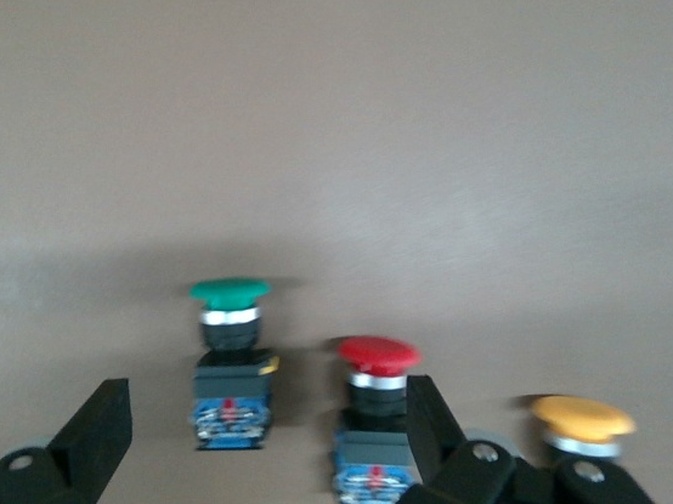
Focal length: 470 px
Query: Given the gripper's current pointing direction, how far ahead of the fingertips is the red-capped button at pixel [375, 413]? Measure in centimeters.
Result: around 4.9 cm
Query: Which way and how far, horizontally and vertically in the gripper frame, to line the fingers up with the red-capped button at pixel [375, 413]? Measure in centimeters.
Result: right by 4.7 cm / down by 3.9 cm
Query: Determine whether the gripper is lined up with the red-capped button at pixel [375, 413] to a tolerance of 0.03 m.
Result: no
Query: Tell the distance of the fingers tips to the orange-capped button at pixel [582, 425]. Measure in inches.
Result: around 6.1 in
